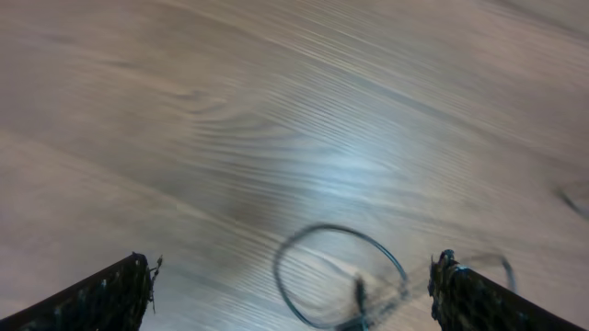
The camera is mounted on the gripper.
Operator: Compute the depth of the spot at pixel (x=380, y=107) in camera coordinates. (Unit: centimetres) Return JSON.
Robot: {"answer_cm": 35.7}
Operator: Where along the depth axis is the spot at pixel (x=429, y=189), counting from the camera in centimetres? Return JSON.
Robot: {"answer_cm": 35.7}
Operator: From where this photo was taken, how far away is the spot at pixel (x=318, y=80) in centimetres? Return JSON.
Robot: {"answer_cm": 35.4}
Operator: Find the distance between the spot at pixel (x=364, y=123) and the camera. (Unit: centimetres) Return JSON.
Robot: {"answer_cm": 35.5}
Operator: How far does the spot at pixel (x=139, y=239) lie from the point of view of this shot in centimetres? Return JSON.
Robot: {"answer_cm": 33.1}
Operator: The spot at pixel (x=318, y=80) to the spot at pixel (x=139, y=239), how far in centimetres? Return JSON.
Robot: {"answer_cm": 27.4}
